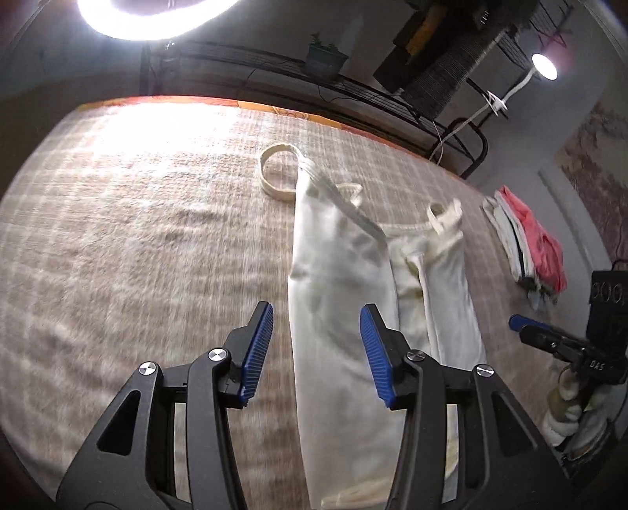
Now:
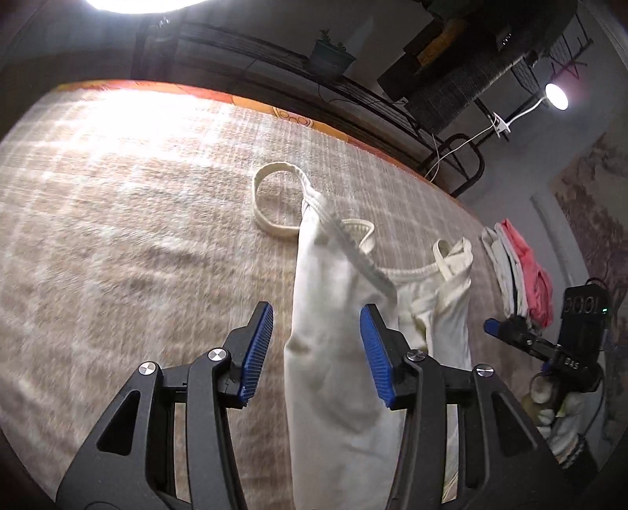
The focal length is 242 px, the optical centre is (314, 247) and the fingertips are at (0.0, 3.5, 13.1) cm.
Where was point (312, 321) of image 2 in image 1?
[307, 250]
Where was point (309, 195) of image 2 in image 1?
[302, 162]
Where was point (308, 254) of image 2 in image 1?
[302, 201]
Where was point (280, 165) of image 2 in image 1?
[280, 146]
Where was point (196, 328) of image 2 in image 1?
[217, 266]
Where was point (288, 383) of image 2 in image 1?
[292, 307]
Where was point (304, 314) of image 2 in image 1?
[302, 245]
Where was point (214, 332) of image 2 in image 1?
[231, 268]
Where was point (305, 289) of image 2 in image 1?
[302, 227]
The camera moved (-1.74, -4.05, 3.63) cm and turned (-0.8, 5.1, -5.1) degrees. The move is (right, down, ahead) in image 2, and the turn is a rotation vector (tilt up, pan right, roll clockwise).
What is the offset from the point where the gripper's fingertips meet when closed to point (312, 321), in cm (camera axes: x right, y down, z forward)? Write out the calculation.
Same point in image 1: (307, 250)
Lens distortion: small
With the camera's turn undone = (307, 250) rotated by (0.8, -5.1, 5.1) degrees = (285, 245)
Shift in y = 245 - 321 = -76 px
Pixels from centre = 245 - 247 = -2 px
Depth = (focal length · move down - pixels from centre · move ahead) / shift = (242 · (-4.05) - (-2) · 3.63) / (-76) = (-980.1 - (-7.26)) / (-76) = -972.84 / (-76) = 12.8 cm
Right of the camera ≈ -0.1 cm
Down from the camera ≈ 4.1 cm
From the fingertips = (right, down, depth) - fingertips = (-0.1, 4.1, 12.8) - (0.0, 3.5, 13.1) = (-0.1, 0.6, -0.3) cm
Would the fingertips close on that exact spot? yes
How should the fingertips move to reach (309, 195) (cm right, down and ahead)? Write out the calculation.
Same point in image 1: (302, 162)
Lens distortion: too large to triangulate
Depth by eye ≈ 15.0 cm
Right of the camera = (x - centre x) · depth / focal length = (309 - 314) · 15.0 / 242 = -0.3 cm
Down from the camera = (y - centre y) · depth / focal length = (195 - 247) · 15.0 / 242 = -3.2 cm
From the fingertips = (right, down, depth) - fingertips = (-0.3, -3.2, 15.0) - (0.0, 3.5, 13.1) = (-0.3, -6.7, 1.9) cm
Would the fingertips close on that exact spot? no
